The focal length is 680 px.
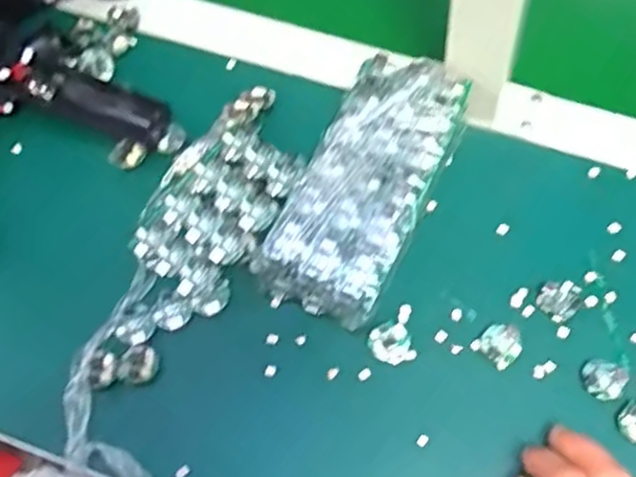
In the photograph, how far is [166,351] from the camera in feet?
1.388

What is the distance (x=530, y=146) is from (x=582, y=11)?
1.841ft

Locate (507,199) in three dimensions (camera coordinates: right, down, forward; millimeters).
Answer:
(126, -26, 446)

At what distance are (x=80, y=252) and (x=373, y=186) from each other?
255 millimetres

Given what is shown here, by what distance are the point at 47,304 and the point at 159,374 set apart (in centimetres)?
17.0

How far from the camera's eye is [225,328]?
42.6 centimetres

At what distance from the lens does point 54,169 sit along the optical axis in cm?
51.9

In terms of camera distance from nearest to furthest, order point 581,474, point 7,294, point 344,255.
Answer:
point 581,474 < point 344,255 < point 7,294

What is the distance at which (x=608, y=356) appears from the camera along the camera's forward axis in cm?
39.3

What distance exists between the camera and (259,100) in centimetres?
49.2

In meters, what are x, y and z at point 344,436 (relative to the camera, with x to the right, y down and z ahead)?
(0.016, 0.116, 0.399)

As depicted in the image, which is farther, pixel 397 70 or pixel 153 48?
pixel 153 48

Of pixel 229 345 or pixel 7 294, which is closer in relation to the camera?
pixel 229 345

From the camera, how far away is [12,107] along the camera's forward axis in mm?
496

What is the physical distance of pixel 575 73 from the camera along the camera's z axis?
94.4cm

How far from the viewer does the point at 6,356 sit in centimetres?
53.5

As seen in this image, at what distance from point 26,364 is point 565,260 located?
0.406 meters

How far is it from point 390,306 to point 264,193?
0.105 meters

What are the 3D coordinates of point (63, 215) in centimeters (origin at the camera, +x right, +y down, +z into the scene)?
(-18.6, -1.6, 53.0)

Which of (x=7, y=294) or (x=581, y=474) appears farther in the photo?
(x=7, y=294)

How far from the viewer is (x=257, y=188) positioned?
0.440 meters

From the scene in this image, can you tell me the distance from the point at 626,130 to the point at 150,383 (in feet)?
1.169

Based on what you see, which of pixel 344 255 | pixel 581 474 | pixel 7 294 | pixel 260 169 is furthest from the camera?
pixel 7 294
